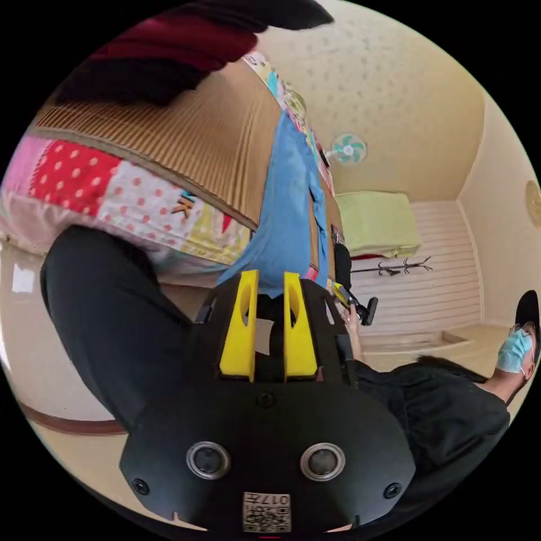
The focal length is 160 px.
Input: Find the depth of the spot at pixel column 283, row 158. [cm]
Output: Looks like 39.1 cm.
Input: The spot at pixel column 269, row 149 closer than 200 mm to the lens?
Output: No
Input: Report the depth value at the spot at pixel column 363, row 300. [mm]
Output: About 2078 mm from the camera.
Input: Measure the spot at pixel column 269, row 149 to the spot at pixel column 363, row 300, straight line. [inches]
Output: I get 90.3 in.
